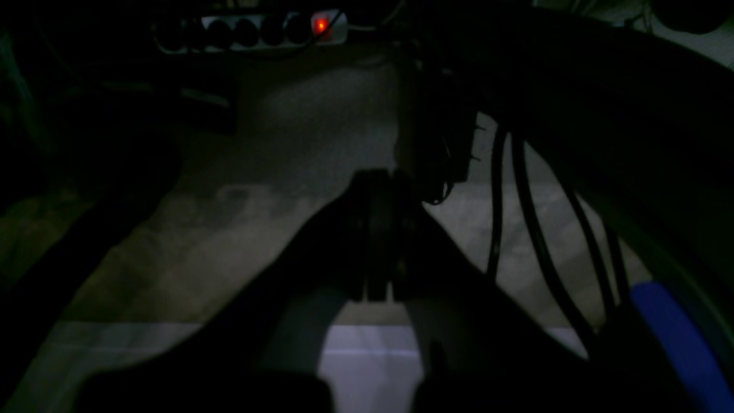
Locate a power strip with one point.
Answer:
(252,30)

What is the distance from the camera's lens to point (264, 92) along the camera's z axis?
634 millimetres

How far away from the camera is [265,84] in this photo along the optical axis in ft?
2.05

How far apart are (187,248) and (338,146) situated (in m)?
0.56

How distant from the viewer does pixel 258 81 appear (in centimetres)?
62.2

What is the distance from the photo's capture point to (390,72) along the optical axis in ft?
1.97

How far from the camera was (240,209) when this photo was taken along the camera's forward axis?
2.648ft

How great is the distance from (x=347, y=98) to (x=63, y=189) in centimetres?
74.1

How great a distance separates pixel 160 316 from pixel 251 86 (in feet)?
3.08

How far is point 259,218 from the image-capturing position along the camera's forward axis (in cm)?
82.1

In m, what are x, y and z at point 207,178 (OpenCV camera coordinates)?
(-0.405, -0.076, 0.760)

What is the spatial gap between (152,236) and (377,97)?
2.449 feet

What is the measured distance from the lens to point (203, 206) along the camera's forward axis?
808mm

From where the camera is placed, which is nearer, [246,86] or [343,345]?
[246,86]

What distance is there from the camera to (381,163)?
71.1cm

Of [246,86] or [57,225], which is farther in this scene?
[57,225]

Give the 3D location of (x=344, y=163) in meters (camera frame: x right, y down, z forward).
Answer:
(-0.066, -0.106, 0.714)
